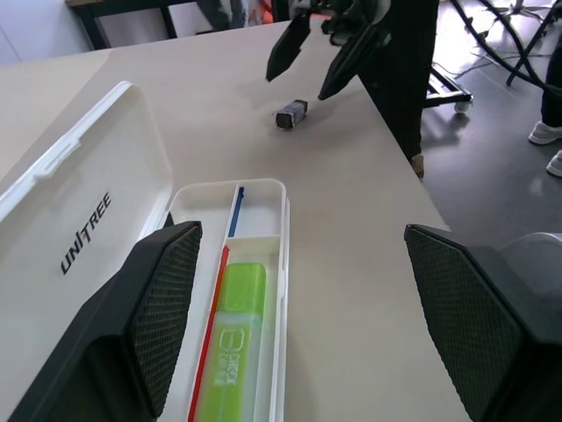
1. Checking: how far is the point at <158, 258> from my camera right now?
7.2 centimetres
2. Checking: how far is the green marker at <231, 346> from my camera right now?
15.3 centimetres
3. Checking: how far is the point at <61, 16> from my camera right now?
95.3 centimetres
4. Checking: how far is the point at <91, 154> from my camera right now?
15.2 centimetres
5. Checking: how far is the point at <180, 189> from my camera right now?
24.2 centimetres
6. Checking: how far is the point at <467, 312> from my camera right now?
7.0 centimetres
